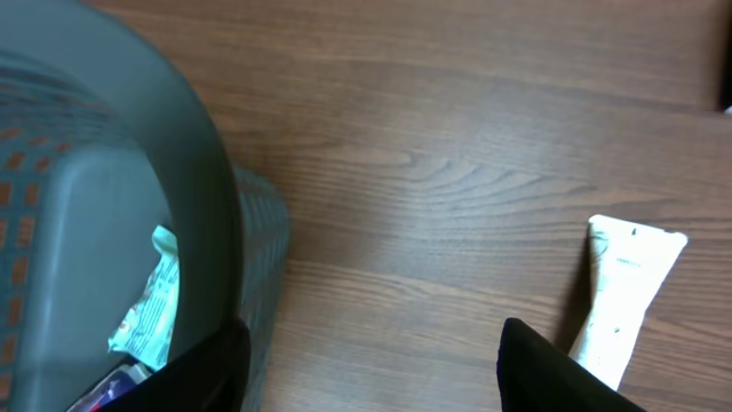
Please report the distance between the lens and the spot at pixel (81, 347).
36.0 cm
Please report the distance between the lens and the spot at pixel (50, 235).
35.1 cm
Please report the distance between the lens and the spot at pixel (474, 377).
38.0 cm
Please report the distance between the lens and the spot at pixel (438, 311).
37.8 cm
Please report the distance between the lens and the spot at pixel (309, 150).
37.5 cm
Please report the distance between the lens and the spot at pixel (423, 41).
36.7 cm
